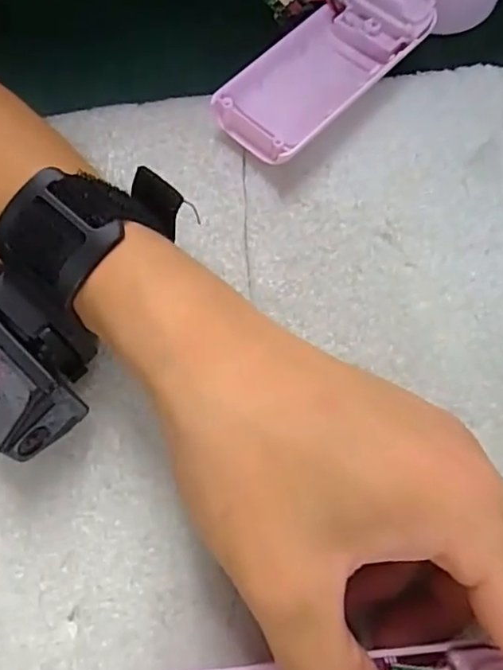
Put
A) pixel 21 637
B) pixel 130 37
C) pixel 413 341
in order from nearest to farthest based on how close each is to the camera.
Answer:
pixel 21 637
pixel 413 341
pixel 130 37

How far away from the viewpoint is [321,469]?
0.147 metres

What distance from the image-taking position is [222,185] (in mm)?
241

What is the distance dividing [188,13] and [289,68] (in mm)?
134

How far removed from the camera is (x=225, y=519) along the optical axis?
15.0 centimetres

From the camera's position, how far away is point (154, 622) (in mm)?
196

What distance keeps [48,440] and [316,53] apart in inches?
7.74

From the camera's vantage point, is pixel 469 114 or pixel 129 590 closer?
pixel 129 590

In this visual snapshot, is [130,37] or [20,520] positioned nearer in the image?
[20,520]

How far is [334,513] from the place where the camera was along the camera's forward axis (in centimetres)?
14.6

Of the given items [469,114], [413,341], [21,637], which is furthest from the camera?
[469,114]

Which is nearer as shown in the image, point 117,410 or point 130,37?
point 117,410

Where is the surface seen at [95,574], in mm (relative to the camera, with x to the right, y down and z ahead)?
(-51, 78, 199)

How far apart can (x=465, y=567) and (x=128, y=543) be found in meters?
0.108

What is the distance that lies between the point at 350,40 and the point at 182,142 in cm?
9.0

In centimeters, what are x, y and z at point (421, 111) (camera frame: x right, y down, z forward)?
(7.4, -9.8, 25.3)

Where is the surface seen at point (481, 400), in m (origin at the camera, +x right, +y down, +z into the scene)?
(0.081, 0.023, 0.219)

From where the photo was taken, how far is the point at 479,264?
232 mm

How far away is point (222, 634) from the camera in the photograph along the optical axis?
0.648 ft

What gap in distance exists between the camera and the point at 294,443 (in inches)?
5.85

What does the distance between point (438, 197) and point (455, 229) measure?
0.049ft

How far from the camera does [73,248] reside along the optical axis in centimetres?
16.7
